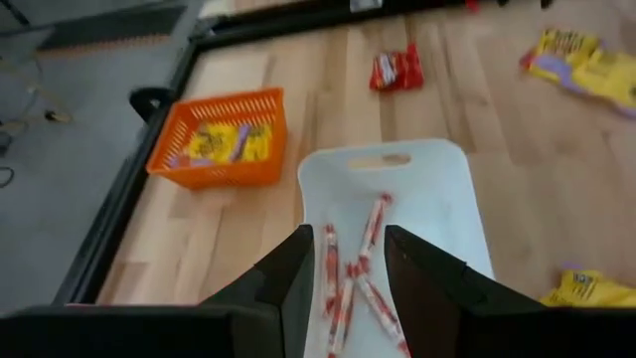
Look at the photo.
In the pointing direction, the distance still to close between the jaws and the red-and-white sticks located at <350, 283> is fifteen centimetres.
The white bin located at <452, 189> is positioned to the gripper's right.
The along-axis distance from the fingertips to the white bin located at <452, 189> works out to seventeen centimetres.
